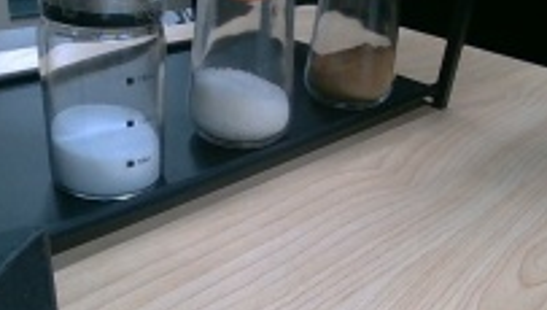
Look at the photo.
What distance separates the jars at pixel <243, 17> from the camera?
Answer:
35.6 cm
